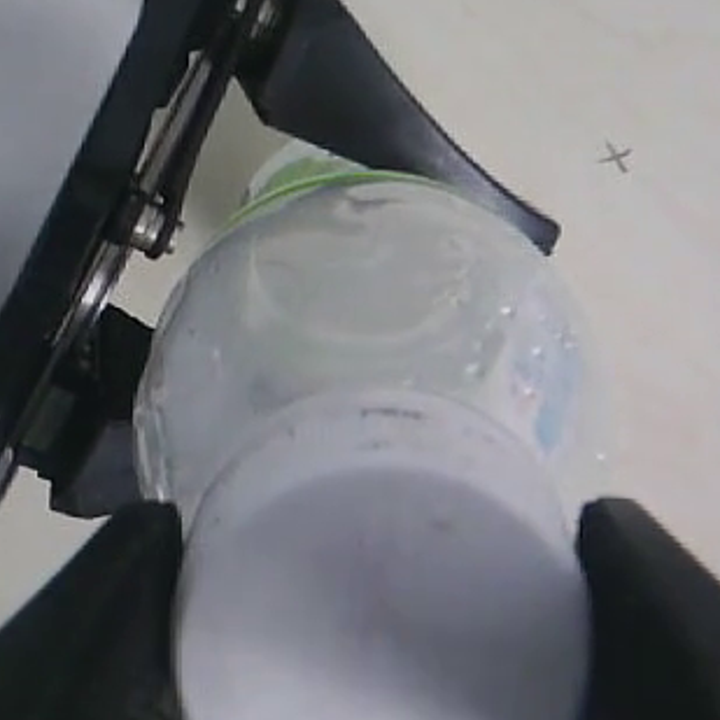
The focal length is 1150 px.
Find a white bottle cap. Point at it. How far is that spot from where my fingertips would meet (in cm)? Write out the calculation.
Where the fingertips would meet: at (385, 590), depth ≈ 12.0 cm
White bottle cap: at (385, 609), depth ≈ 10.6 cm
Ahead = object depth - fingertip depth = 10.6 - 12.0 = -1.4 cm
Right of the fingertips ≈ 0.0 cm
Down from the fingertips ≈ -0.2 cm
Total distance = √(ahead² + right² + down²) = √((-1.4)² + 0.0² + (-0.2)²) = 1.4 cm
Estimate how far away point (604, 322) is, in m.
0.329
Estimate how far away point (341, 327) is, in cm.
14.5
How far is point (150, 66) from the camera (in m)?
0.190
